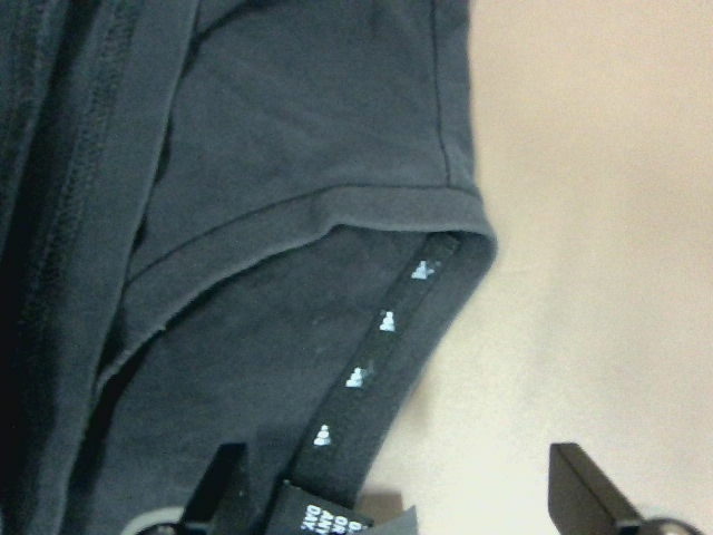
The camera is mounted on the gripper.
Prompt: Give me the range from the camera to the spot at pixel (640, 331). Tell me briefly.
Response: Along the camera's viewing axis, the spot at pixel (640, 331) is 192 mm out.

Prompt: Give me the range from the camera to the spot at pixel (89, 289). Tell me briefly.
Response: Along the camera's viewing axis, the spot at pixel (89, 289) is 161 mm out.

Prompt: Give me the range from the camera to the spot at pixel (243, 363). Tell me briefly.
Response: Along the camera's viewing axis, the spot at pixel (243, 363) is 170 mm out.

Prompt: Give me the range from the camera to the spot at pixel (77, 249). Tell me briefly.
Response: Along the camera's viewing axis, the spot at pixel (77, 249) is 162 mm out.

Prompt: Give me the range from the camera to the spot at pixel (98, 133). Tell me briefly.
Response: Along the camera's viewing axis, the spot at pixel (98, 133) is 169 mm out.

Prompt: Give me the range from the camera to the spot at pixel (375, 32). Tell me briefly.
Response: Along the camera's viewing axis, the spot at pixel (375, 32) is 200 mm out.

